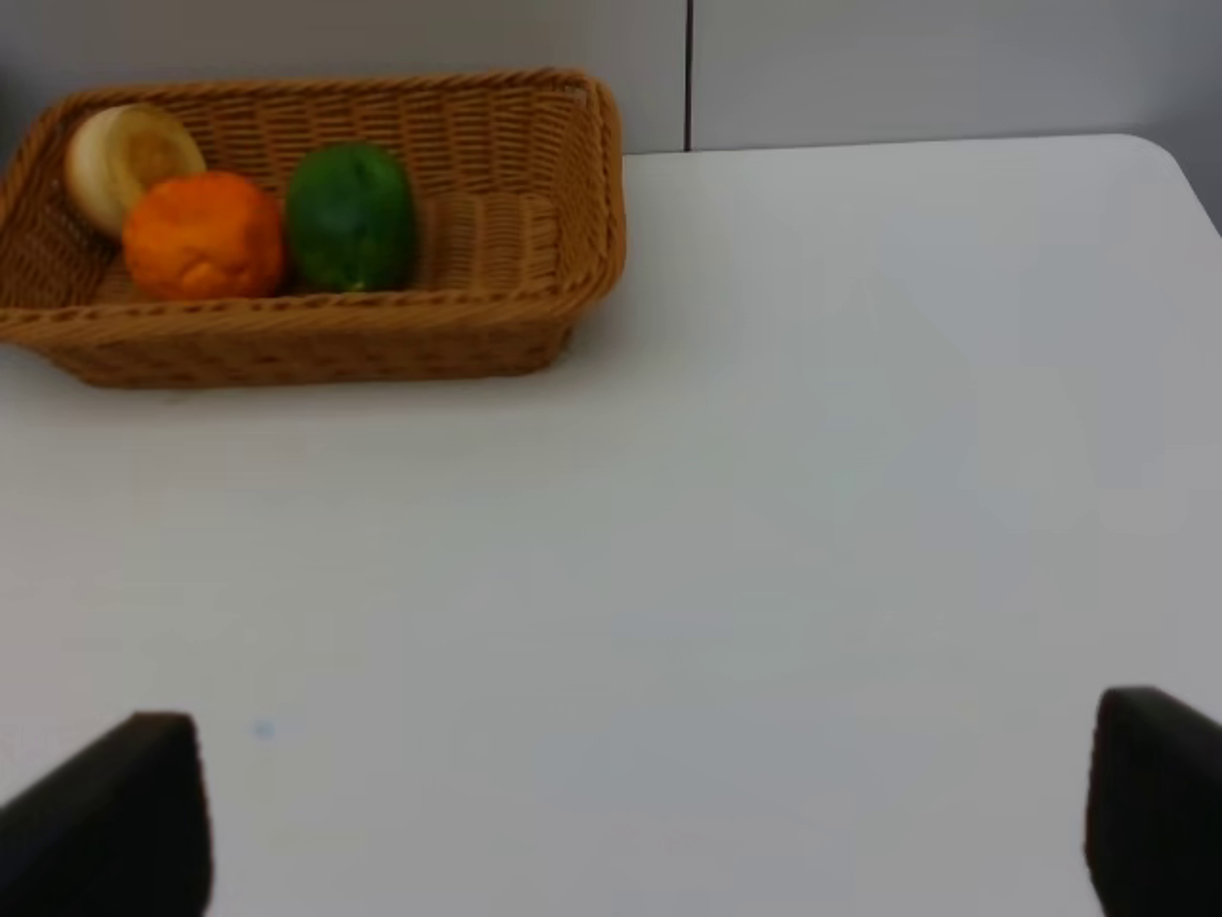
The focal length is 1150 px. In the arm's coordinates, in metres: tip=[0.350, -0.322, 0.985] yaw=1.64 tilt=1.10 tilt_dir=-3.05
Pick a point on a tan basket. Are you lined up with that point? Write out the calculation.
Tan basket: at (327, 335)
Going straight down, the gripper lands: below the image
Gap right in the image: about -0.135 m
Gap up in the image: about 0.316 m
Image right, in the arm's axes = (cos(yaw), sin(yaw)) = (cos(1.64), sin(1.64)) = (-0.069, 0.998)
Image up, in the arm's axes = (-sin(yaw), cos(yaw)) = (-0.998, -0.069)
Move = gap right * image right + gap up * image up = -0.135 * (-0.069, 0.998) + 0.316 * (-0.998, -0.069) = (-0.306, -0.157) m
New position = tip + move = (0.350, -0.322) + (-0.306, -0.157) = (0.044, -0.479) m
Length of the move = sqrt((-0.306)^2 + (-0.157)^2) = 0.344 m
Lined up (within 0.02 m)? 0.344 >= 0.02, so no
